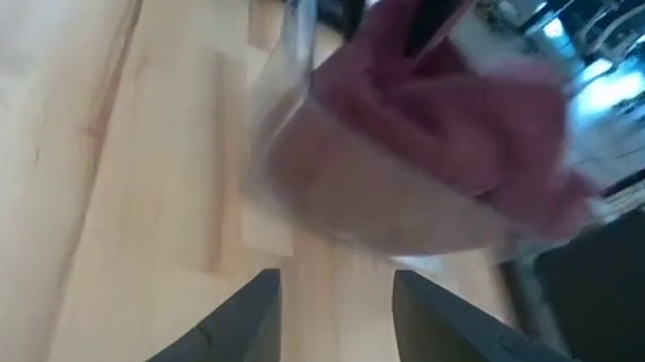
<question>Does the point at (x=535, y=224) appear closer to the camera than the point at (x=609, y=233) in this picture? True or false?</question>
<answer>true</answer>
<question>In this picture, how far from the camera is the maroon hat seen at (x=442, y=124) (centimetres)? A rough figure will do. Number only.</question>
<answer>27</answer>
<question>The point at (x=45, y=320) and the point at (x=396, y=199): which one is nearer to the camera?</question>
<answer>point at (x=45, y=320)</answer>
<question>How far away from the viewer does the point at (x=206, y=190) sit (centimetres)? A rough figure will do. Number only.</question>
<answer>30</answer>
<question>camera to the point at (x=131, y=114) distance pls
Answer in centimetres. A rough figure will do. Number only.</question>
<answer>29</answer>
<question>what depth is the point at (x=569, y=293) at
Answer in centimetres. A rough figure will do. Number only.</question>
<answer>213</answer>
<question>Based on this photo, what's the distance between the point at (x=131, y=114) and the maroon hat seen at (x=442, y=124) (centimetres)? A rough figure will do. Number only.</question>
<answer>20</answer>
